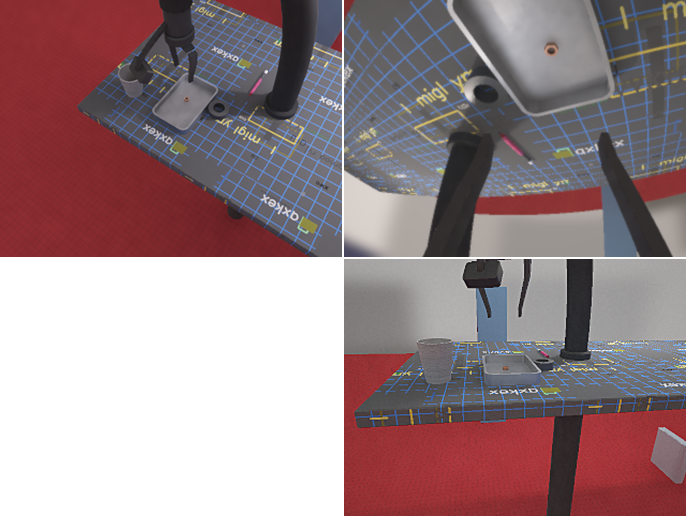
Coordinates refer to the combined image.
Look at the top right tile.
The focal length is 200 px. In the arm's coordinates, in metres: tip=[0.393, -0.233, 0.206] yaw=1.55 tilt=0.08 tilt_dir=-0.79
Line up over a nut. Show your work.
Nut: at (551, 52)
Going straight down, the gripper lands at: (551, 38)
Gap right in the image ~ 0.000 m
Gap up in the image ~ -0.014 m
Image right, in the arm's axes = (cos(yaw), sin(yaw)) = (cos(1.55), sin(1.55)) = (0.021, 1.000)
Image up, in the arm's axes = (-sin(yaw), cos(yaw)) = (-1.000, 0.021)
Move = gap right * image right + gap up * image up = 0.000 * (0.021, 1.000) + (-0.014) * (-1.000, 0.021) = (0.014, 0.000) m
New position = tip + move = (0.393, -0.233) + (0.014, 0.000) = (0.407, -0.233) m
Length of the move = sqrt(0.014**2 + 0.000**2) = 0.014 m
Lined up before moving (within 0.02 m)? 0.014 < 0.02, so yes
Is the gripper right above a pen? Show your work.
Pen: at (516, 148)
Going straight down, the gripper lands at: (551, 38)
Gap right in the image ~ -0.059 m
Gap up in the image ~ -0.207 m
Image right, in the arm's axes = (cos(yaw), sin(yaw)) = (cos(1.55), sin(1.55)) = (0.021, 1.000)
Image up, in the arm's axes = (-sin(yaw), cos(yaw)) = (-1.000, 0.021)
Move = gap right * image right + gap up * image up = -0.059 * (0.021, 1.000) + (-0.207) * (-1.000, 0.021) = (0.206, -0.063) m
New position = tip + move = (0.393, -0.233) + (0.206, -0.063) = (0.599, -0.296) m
Length of the move = sqrt(0.206**2 + (-0.063)**2) = 0.215 m
Lined up (within 0.02 m)? 0.215 >= 0.02, so no
